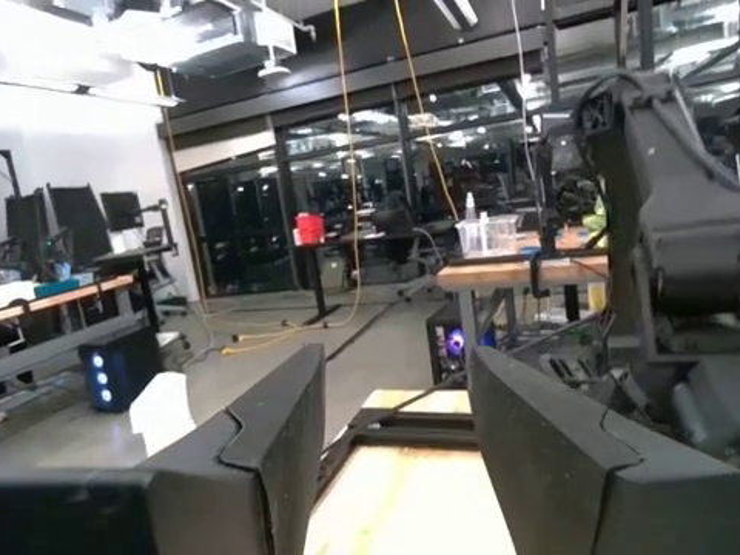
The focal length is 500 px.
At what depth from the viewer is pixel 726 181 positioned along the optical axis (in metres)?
0.318

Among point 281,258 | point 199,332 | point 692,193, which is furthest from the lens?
point 281,258

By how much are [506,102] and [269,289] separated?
3.050 meters

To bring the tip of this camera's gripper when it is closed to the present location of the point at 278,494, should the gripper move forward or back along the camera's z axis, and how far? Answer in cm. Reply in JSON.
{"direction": "back", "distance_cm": 4.5}

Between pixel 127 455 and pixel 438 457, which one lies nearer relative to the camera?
pixel 438 457

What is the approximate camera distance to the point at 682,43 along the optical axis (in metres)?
3.804

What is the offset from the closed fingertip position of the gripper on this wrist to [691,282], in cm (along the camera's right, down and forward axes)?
(17.6, -1.7, 17.8)

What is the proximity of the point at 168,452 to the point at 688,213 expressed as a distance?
0.334 metres

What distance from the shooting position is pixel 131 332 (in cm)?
337.2

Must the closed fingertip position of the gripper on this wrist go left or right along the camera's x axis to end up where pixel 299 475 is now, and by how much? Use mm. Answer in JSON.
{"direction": "left", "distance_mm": 18}

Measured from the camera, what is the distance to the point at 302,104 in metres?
4.945

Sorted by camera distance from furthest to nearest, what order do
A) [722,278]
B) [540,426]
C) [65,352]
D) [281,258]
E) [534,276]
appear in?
[281,258] > [65,352] > [534,276] > [722,278] > [540,426]

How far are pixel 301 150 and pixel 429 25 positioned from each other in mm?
1670

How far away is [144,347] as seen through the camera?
3.439 metres

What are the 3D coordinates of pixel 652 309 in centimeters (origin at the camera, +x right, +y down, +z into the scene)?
(17.1, 1.9, 30.5)

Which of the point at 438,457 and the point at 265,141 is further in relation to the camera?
the point at 265,141

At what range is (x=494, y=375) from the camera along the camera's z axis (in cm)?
9.1

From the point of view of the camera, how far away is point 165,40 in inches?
154.60

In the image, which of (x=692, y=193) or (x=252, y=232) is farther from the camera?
(x=252, y=232)

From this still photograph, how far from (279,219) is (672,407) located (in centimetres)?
520.4

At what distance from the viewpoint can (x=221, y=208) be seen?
548.3 cm

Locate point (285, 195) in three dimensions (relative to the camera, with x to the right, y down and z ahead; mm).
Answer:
(-885, -862, 5220)

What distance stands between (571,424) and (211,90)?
5720 mm

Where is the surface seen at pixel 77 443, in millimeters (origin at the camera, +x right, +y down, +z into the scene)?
(-1683, 953, 2798)

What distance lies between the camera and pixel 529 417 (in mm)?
77

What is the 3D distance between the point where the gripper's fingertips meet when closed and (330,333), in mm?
4173

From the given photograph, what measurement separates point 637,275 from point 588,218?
76.21 inches
